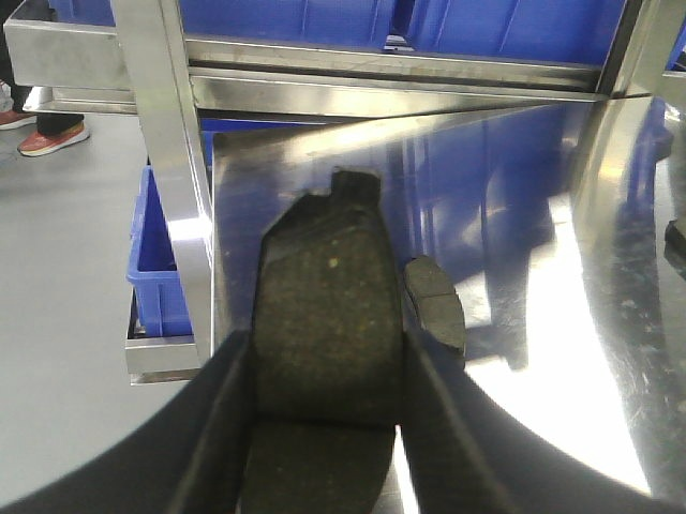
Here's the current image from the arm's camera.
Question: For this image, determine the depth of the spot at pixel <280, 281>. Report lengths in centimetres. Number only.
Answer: 11.1

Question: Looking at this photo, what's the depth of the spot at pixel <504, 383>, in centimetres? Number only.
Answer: 35.8

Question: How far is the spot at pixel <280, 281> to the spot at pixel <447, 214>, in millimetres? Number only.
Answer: 422

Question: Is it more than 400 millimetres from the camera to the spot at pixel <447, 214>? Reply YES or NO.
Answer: YES

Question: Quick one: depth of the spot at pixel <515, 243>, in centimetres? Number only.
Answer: 47.7

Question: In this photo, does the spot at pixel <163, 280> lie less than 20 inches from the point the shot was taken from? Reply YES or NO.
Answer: NO

